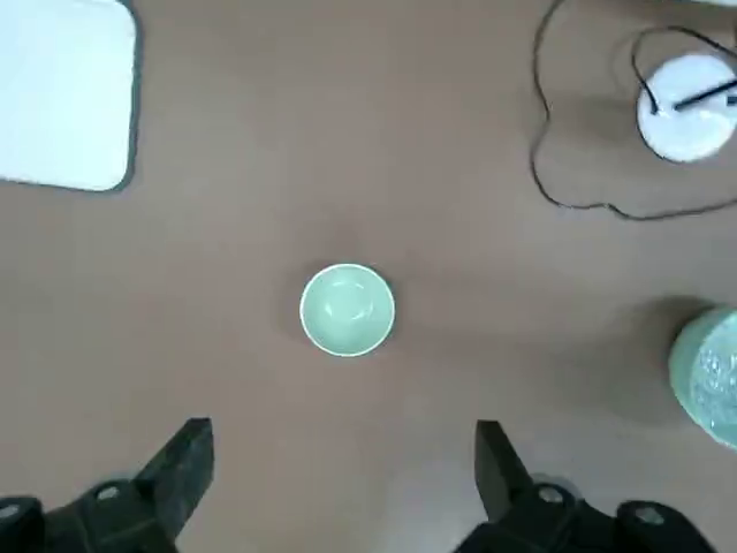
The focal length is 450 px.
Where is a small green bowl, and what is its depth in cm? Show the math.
Position in the image: (347, 305)
Endpoints: (299, 310), (394, 310)
Apparent size = 394 − 299 = 95 px
Actual size ≈ 12.4 cm
Distance = focal length × actual size ÷ apparent size = 450 × 12.4 ÷ 95 = 58.7 cm
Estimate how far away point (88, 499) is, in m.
0.095
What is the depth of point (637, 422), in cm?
66.7
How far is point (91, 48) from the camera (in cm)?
55.7
